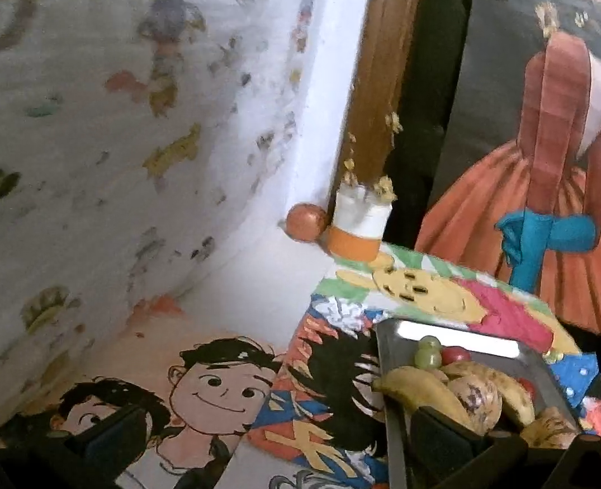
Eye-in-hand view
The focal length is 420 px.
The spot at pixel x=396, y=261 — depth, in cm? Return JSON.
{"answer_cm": 65.8}

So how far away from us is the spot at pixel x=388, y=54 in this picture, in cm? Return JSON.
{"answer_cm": 62.6}

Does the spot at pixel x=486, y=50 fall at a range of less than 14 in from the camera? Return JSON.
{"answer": false}

